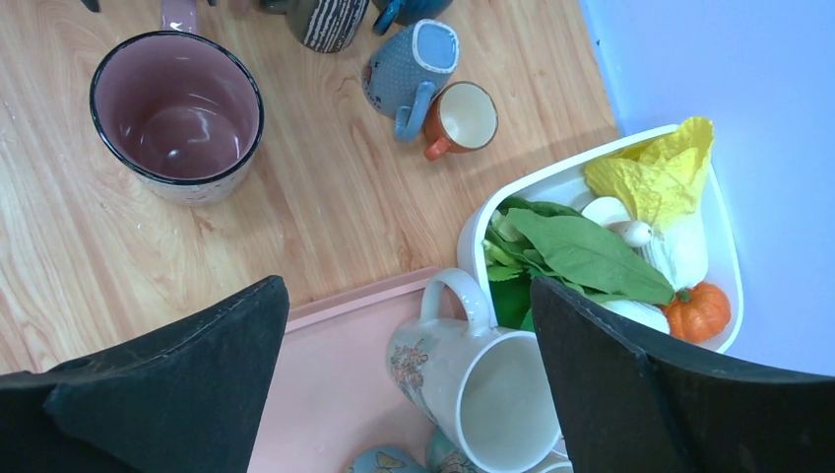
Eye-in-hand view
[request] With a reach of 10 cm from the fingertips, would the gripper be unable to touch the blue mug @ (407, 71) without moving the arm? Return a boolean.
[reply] true
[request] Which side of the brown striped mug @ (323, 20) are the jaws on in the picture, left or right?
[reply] right
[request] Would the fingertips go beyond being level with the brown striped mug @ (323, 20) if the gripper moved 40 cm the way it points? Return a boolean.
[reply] true
